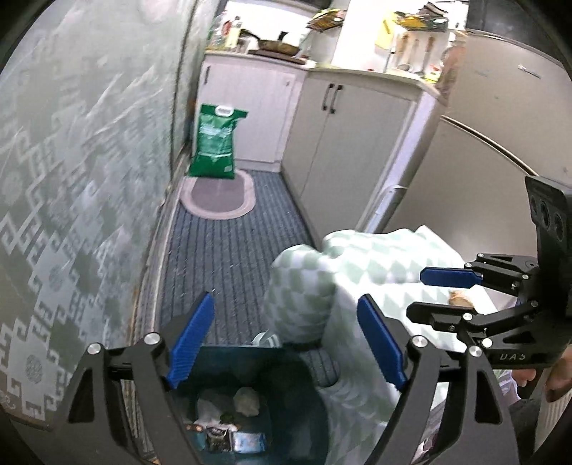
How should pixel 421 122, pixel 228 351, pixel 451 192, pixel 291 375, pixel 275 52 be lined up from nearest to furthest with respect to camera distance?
pixel 228 351
pixel 291 375
pixel 451 192
pixel 421 122
pixel 275 52

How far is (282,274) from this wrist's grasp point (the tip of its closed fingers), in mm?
180

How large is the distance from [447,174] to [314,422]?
57.4 centimetres

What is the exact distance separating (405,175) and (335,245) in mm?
424

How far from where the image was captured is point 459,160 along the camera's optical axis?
0.36 metres

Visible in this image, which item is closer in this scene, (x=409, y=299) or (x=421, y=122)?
(x=409, y=299)

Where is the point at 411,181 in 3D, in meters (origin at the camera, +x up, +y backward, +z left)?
(0.156, -0.533, -0.360)

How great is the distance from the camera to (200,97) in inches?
38.52

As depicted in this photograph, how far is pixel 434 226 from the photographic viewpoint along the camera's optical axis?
0.45m

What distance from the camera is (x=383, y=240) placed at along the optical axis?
0.32 metres

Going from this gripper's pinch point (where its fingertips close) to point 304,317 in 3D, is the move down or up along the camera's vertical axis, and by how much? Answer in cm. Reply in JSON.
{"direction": "down", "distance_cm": 7.1}

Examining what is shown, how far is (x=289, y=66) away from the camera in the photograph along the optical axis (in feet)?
3.16

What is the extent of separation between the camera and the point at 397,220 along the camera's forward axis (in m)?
0.58

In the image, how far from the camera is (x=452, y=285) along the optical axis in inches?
5.93

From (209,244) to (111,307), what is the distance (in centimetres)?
53.5

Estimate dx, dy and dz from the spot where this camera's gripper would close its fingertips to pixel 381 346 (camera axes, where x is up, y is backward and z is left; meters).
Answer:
(-0.013, 0.051, -0.043)

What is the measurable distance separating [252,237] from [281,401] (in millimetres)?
650

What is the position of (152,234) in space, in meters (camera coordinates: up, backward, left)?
(0.007, -0.583, 0.400)

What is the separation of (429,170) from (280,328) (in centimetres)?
50.5

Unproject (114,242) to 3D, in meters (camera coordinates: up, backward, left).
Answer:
(-0.010, -0.316, 0.312)

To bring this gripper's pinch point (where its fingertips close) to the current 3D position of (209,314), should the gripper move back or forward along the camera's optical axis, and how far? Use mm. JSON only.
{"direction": "back", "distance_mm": 24}

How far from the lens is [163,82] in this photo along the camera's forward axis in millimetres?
431

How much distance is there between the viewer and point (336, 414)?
197 millimetres

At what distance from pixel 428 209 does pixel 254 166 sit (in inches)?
44.76

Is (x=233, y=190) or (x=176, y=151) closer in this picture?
(x=176, y=151)

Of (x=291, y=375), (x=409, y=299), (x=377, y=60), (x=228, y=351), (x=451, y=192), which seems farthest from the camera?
(x=377, y=60)

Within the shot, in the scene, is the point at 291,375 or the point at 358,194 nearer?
the point at 291,375
